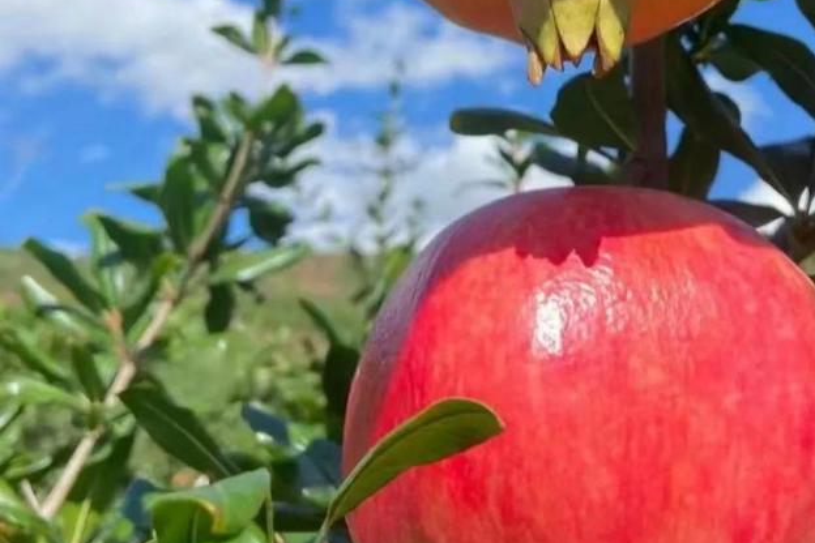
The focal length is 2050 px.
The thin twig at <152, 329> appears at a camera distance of 0.719 m.
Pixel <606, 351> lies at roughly 0.351 m from the camera.
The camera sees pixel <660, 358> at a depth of 0.352 m.
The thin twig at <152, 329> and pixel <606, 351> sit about 0.397 m from each other.
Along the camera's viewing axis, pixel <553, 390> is 0.349 m out.
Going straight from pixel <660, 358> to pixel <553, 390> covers 0.019 m.
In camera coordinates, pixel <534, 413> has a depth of 0.348 m.
